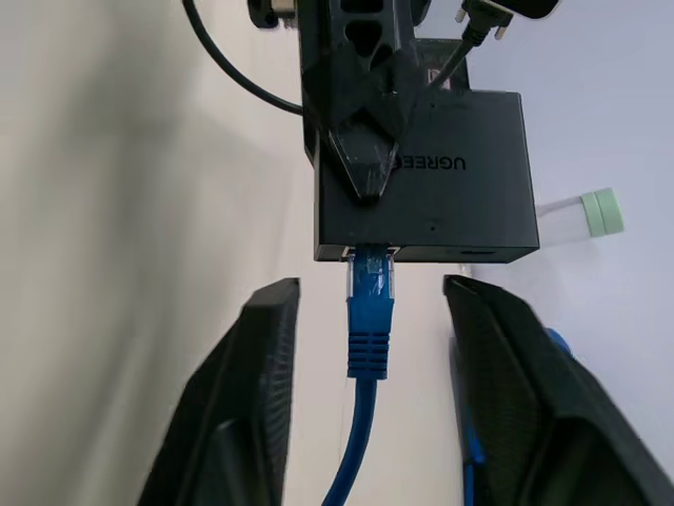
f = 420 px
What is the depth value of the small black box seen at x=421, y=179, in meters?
About 0.115m.
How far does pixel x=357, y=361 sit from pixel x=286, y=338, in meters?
0.038m
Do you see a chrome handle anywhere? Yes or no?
no
